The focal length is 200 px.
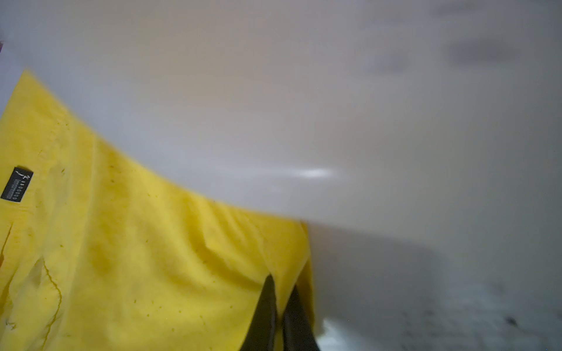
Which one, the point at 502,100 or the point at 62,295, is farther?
the point at 62,295

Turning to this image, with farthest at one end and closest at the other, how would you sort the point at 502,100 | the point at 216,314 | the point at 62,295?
the point at 62,295 > the point at 216,314 > the point at 502,100

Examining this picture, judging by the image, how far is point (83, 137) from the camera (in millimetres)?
156

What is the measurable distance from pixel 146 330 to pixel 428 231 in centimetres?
15.2

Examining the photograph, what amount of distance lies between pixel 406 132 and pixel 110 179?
0.567 feet

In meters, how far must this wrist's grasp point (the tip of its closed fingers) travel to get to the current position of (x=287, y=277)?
0.01

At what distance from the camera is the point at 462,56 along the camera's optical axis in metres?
0.07

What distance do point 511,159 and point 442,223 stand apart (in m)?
0.03

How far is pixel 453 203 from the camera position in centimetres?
7.0

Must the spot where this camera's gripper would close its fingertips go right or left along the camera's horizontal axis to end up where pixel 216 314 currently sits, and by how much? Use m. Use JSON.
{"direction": "left", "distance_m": 0.034}

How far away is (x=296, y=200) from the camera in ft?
0.32

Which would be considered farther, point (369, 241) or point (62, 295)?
point (62, 295)

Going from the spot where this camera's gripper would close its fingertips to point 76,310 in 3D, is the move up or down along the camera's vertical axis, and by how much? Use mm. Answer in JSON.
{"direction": "down", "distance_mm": 33}

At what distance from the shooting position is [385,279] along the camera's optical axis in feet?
0.26

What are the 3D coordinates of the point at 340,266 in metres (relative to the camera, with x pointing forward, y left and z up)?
(0.087, -0.027, -0.039)

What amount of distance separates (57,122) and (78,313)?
6.05 inches

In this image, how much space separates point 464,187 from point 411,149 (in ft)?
0.07

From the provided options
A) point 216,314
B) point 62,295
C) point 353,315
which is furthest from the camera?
point 62,295

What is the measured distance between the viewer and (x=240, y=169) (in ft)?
0.35

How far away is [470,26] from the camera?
0.07 m

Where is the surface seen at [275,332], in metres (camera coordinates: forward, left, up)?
(0.073, 0.002, -0.055)

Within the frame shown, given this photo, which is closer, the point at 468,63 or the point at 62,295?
the point at 468,63

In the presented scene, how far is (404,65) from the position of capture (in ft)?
0.24

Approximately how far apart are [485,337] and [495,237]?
3.3 centimetres

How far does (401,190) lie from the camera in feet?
0.25

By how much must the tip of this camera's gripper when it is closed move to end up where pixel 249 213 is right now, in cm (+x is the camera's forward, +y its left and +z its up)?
(1.1, 1.5, 3.0)

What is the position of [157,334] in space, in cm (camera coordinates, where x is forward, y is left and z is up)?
(11.2, 7.0, -8.6)
